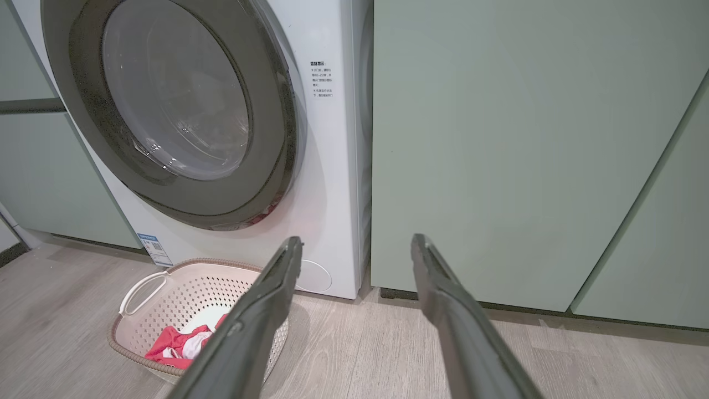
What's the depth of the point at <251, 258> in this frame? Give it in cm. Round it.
Close to 66 centimeters.

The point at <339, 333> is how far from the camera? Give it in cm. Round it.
Around 62 centimeters.

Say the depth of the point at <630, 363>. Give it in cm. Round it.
Roughly 53 centimeters from the viewpoint.

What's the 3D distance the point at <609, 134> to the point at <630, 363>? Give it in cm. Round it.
That's roughly 51 centimeters.

